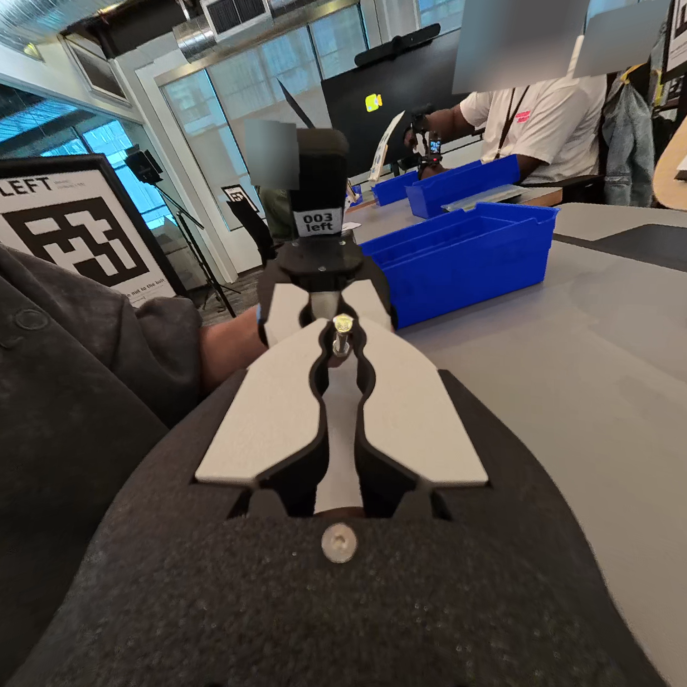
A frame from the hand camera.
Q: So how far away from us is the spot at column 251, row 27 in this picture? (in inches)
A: 124.9 in
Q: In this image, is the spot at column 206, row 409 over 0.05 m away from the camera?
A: yes
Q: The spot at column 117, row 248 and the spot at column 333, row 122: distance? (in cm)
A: 362.3 cm
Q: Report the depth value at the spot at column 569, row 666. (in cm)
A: 3.8 cm
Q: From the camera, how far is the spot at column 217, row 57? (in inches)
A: 149.5 in
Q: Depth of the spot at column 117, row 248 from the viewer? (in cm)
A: 56.7 cm
